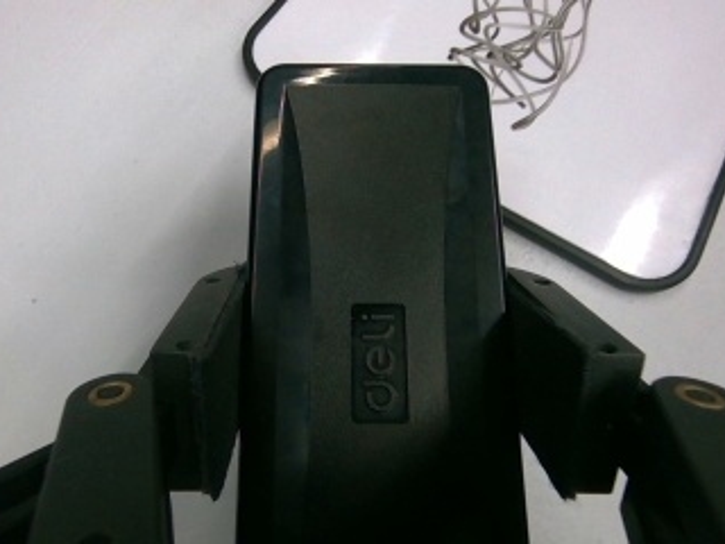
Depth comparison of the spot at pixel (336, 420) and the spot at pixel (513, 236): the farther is the spot at pixel (513, 236).
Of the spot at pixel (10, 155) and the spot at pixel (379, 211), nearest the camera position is the spot at pixel (379, 211).
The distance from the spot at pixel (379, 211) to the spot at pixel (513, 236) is 3 inches.
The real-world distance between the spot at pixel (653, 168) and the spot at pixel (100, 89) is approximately 7 inches.
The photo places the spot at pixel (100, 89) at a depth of 6 inches.
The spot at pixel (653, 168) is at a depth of 7 inches.
